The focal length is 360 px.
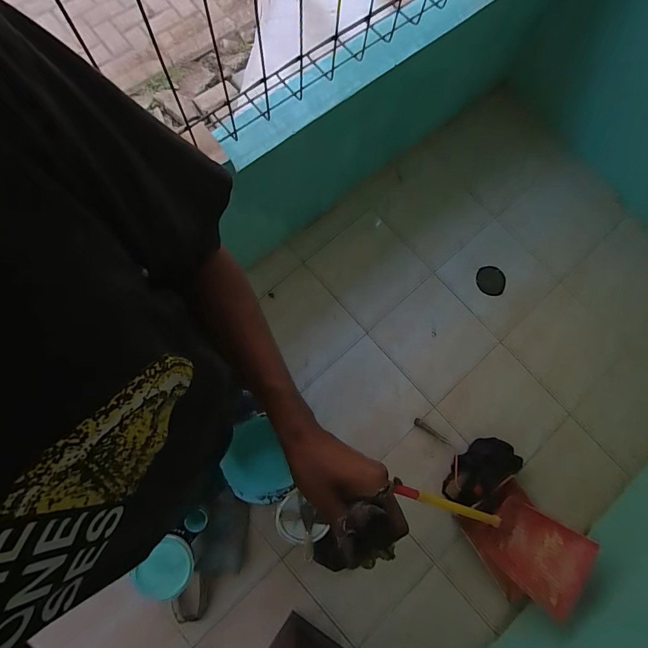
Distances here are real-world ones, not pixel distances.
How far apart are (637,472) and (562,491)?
30.6cm

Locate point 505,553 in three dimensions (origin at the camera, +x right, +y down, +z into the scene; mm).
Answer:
(625, 787, 1235)

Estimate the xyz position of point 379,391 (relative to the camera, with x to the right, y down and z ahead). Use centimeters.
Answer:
(22.2, 27.3, 144.8)

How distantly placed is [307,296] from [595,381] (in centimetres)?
123.0

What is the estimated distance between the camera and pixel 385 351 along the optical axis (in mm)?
1479

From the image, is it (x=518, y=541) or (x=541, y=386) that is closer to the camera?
(x=518, y=541)

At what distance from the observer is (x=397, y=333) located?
1.488 meters

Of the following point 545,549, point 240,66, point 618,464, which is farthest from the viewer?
point 240,66

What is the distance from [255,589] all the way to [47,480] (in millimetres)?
1337

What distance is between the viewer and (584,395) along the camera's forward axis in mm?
1460

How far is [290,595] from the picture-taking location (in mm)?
1242

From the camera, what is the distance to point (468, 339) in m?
1.506

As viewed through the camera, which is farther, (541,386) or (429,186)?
(429,186)

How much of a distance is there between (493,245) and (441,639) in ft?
5.058

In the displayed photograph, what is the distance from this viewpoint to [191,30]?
192.2cm

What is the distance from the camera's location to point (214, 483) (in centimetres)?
126.3

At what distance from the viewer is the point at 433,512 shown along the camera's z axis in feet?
4.650

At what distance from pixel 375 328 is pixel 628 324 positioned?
3.444 ft

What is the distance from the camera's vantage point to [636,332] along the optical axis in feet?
4.836

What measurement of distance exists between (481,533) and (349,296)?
3.310 feet

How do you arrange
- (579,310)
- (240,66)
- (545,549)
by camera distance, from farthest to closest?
(240,66) > (579,310) > (545,549)

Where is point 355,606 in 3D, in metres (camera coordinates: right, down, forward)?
(0.106, 0.944, 1.201)

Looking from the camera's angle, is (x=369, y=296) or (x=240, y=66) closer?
(x=369, y=296)
